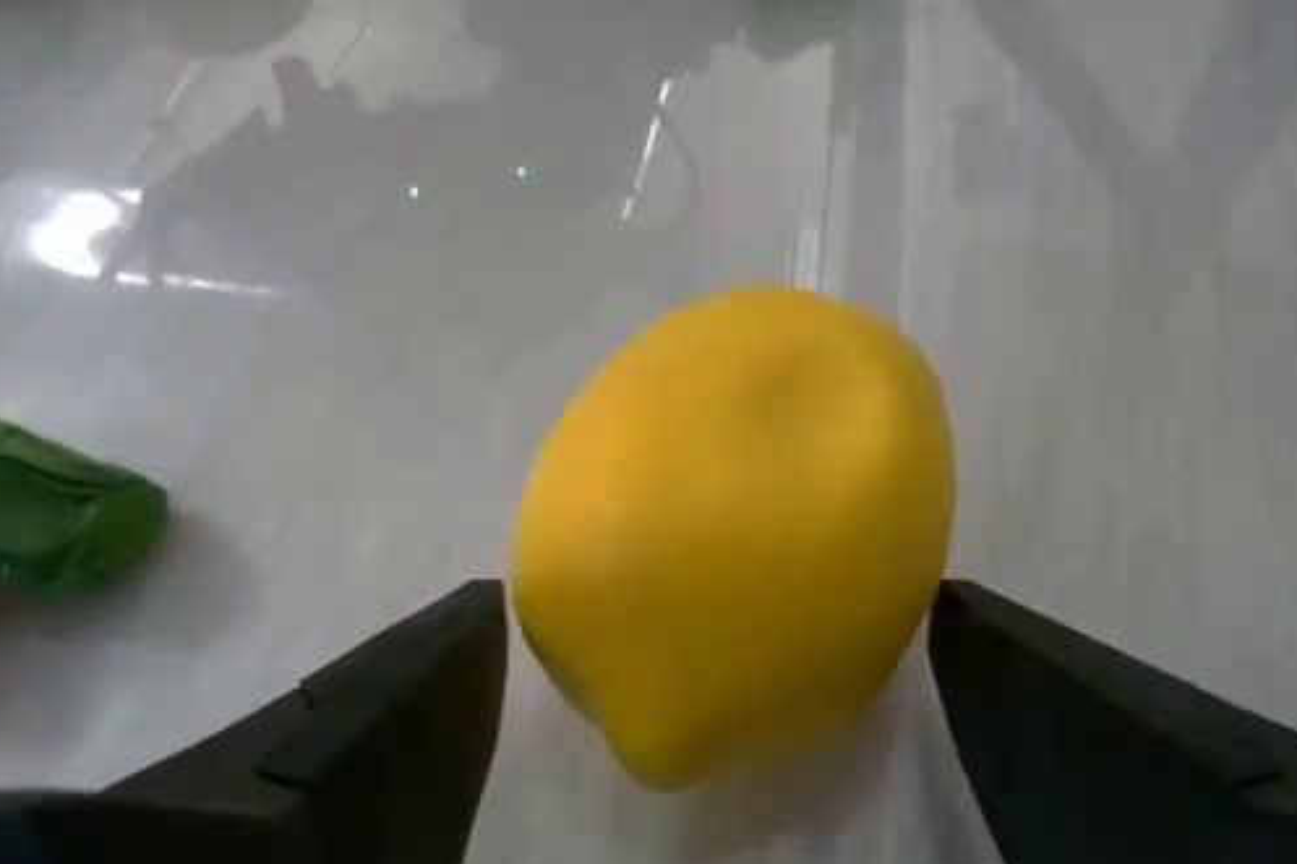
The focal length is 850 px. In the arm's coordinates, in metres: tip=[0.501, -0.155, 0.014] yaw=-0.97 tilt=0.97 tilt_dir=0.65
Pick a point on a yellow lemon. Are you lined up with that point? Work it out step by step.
Yellow lemon: at (737, 507)
Spot straight below the gripper: (731, 625)
Error right in the picture: about 0.001 m
Error up in the picture: about 0.001 m
Picture right, in the arm's axes = (cos(yaw), sin(yaw)) = (cos(-0.97), sin(-0.97)) = (0.565, -0.825)
Picture up, in the arm's axes = (-sin(yaw), cos(yaw)) = (0.825, 0.565)
Move = error right * picture right + error up * picture up = 0.001 * (0.565, -0.825) + 0.001 * (0.825, 0.565) = (0.001, 0.000) m
Goal = tip + move = (0.501, -0.155) + (0.001, 0.000) = (0.502, -0.155) m
Distance to move = sqrt(0.001^2 + 0.000^2) = 0.001 m
Lined up (within 0.02 m)? 0.001 < 0.02, so yes
